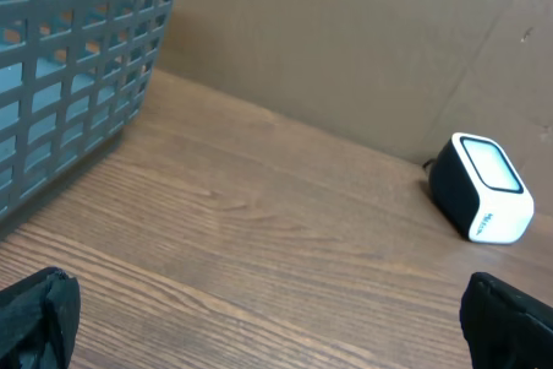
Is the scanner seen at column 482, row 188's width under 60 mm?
no
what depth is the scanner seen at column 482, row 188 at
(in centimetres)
45.7 cm
